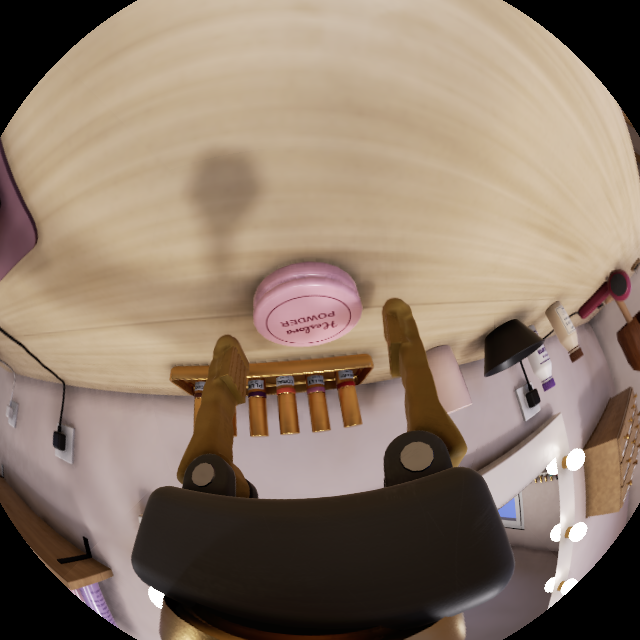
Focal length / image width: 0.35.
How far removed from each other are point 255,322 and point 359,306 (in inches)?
2.60

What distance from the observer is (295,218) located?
0.331 feet

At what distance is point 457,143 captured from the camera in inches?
2.67

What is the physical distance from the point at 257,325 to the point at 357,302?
64mm

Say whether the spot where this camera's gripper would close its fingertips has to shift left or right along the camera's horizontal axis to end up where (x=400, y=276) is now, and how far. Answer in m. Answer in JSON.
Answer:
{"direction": "right", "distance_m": 0.062}

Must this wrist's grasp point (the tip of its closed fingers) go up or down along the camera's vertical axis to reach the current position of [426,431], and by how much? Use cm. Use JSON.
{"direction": "down", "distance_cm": 2.1}

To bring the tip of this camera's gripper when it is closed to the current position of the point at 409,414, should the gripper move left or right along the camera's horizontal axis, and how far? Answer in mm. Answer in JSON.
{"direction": "right", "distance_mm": 35}

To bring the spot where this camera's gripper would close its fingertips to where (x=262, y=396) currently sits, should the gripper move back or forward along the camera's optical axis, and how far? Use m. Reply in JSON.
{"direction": "forward", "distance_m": 0.109}

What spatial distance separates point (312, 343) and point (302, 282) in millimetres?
65

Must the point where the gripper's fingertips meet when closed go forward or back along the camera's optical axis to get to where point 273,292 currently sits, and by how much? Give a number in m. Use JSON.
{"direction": "back", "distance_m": 0.018}

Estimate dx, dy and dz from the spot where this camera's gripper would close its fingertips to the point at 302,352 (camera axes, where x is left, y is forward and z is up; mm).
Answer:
(12, 90, -23)

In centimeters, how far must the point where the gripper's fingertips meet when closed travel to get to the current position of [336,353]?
10.9

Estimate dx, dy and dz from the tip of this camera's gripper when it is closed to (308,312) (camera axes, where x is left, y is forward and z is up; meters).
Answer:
(0.001, -0.001, 0.015)

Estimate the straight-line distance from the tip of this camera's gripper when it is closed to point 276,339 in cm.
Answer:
3.3

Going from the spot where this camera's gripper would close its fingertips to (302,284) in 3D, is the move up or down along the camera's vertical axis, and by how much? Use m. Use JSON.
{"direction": "up", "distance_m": 0.029}

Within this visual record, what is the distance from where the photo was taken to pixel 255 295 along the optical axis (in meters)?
0.135

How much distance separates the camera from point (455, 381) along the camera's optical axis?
0.239 meters

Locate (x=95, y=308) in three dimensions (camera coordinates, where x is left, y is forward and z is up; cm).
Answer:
(18.8, 11.8, 1.0)

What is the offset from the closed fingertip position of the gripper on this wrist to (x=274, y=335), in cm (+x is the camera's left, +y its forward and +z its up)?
(2.6, 1.6, 0.0)

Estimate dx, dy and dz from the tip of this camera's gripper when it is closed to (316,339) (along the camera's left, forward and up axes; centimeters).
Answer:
(-0.3, 2.8, -0.4)
